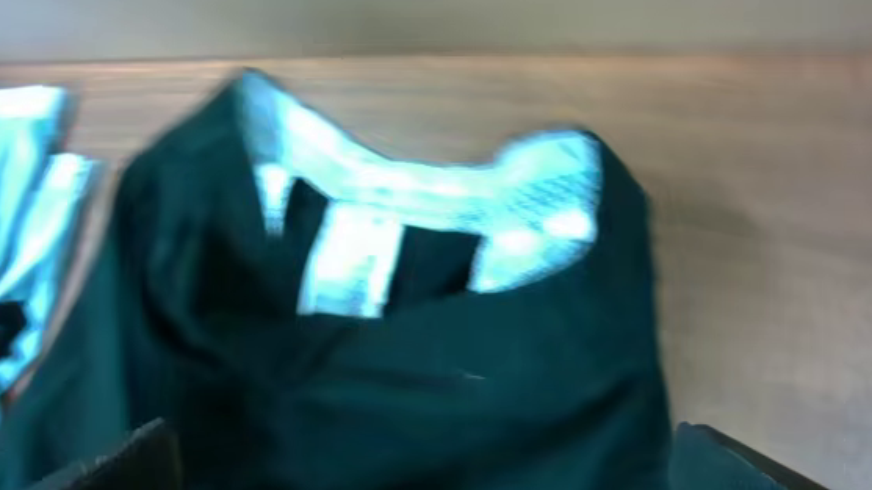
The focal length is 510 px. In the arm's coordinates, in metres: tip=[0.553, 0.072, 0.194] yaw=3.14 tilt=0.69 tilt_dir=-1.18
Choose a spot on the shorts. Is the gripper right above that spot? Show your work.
Shorts: pixel (410, 389)
Where the gripper would land: (549, 392)
Error right in the image ≈ -0.084 m
Error up in the image ≈ 0.000 m
Image right, in the arm's axes = (cos(yaw), sin(yaw)) = (cos(3.14), sin(3.14)) = (-1.000, 0.002)
Image up, in the arm's axes = (-sin(yaw), cos(yaw)) = (-0.002, -1.000)
Move = error right × image right + error up × image up = -0.084 × (-1.000, 0.002) + 0.000 × (-0.002, -1.000) = (0.084, 0.000) m
Target = tip + move = (0.553, 0.072) + (0.084, 0.000) = (0.637, 0.072) m
Distance to move = √(0.084² + 0.000²) = 0.084 m
Lined up (within 0.02 m)? 0.084 ≥ 0.02, so no
